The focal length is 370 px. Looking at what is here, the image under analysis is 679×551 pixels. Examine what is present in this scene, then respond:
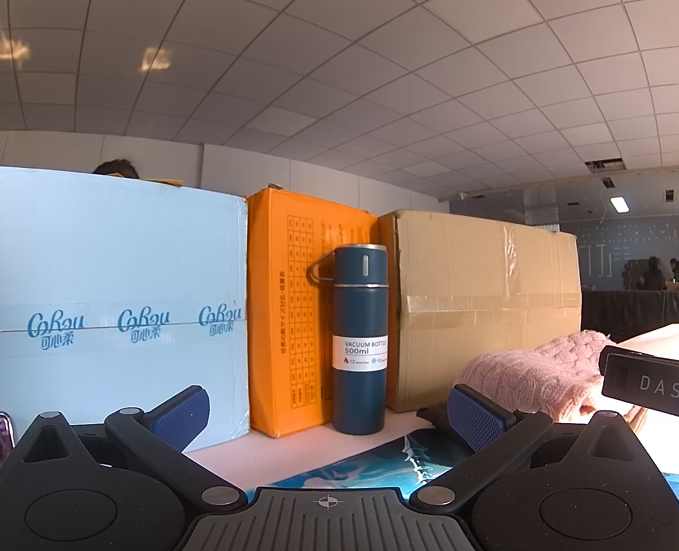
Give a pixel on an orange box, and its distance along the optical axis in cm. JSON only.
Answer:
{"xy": [289, 305], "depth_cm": 42.0}

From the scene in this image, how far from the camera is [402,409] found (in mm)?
485

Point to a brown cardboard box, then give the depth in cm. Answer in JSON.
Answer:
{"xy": [486, 315], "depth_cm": 53.0}

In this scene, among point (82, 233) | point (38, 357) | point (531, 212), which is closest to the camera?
point (38, 357)

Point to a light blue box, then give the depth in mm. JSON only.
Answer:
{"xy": [82, 305], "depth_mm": 264}

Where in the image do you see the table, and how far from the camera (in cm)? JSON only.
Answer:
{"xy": [230, 465], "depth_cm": 31.7}

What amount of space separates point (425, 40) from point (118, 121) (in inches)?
119.01

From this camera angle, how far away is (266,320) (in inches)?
15.82

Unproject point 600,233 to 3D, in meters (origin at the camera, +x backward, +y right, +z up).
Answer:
(-5.383, 4.696, 0.835)

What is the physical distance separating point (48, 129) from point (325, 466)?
4342 mm

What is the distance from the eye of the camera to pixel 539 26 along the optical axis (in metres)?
1.791

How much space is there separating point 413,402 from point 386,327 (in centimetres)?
13.6

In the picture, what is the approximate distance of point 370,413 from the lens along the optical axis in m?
0.415

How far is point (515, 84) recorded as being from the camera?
102.01 inches

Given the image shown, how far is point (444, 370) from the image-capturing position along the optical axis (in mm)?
504

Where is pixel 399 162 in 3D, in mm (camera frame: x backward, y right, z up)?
(-4759, 803, 1534)

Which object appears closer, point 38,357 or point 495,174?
point 38,357

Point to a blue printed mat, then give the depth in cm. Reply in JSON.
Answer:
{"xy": [378, 462], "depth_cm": 32.7}

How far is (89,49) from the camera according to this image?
6.105 feet

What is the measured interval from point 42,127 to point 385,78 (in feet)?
11.492

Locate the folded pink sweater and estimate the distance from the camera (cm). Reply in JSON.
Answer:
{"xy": [540, 379], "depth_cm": 26.5}

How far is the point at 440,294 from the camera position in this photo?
50.4 cm

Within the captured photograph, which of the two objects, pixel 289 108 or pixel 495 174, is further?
pixel 495 174
